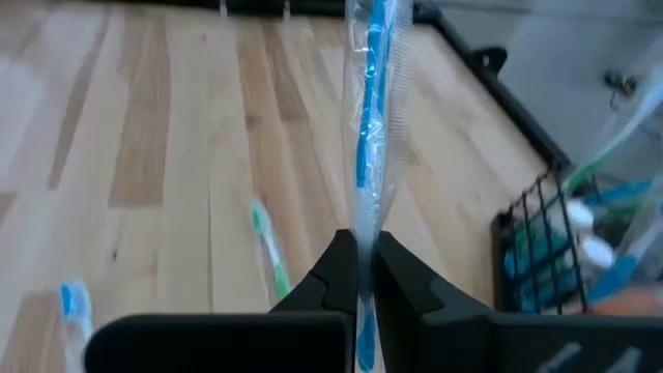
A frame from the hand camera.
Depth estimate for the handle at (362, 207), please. 3.9 in.
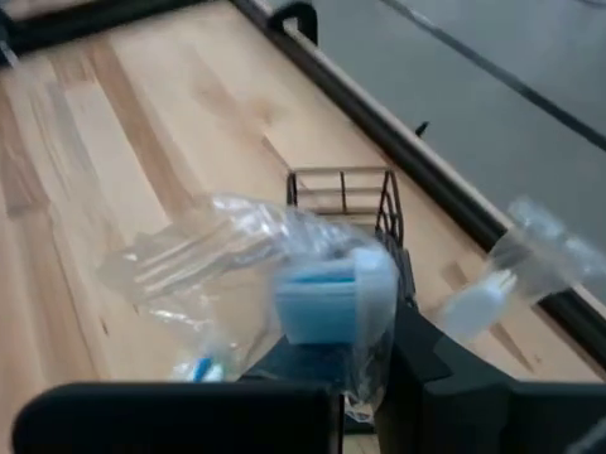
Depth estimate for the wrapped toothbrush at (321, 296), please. 3.0 in.
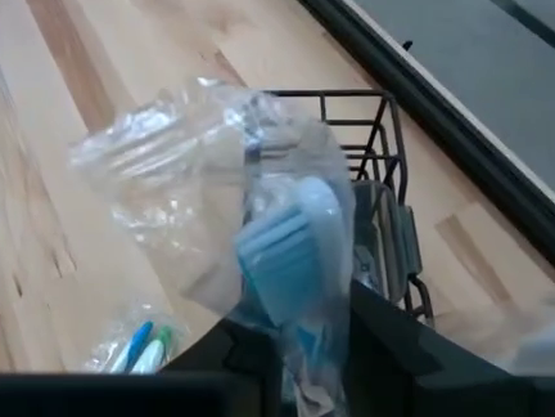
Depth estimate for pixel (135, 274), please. 10.6 in.
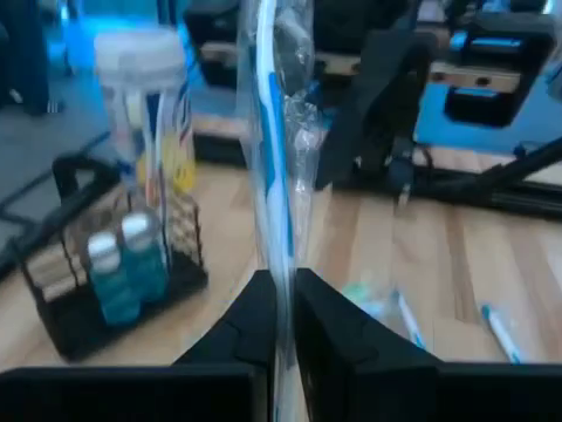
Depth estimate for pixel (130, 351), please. 13.1 in.
